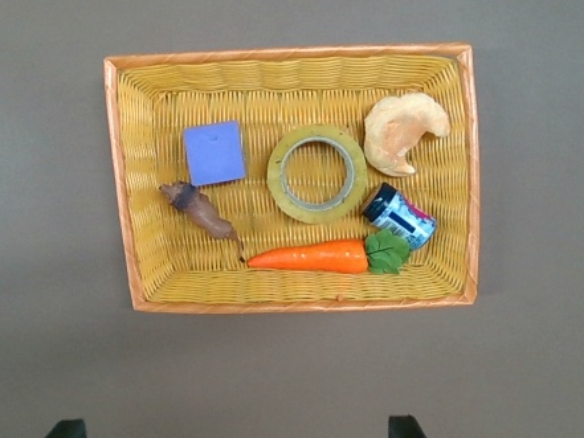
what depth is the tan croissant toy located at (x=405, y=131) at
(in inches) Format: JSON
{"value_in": 22.4}
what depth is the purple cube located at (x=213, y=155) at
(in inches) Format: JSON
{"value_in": 22.0}
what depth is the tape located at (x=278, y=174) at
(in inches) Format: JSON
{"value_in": 22.8}
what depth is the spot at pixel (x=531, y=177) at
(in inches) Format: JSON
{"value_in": 24.8}
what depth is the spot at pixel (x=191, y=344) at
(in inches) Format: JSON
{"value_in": 25.5}
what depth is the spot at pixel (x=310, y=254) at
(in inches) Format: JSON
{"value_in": 24.2}
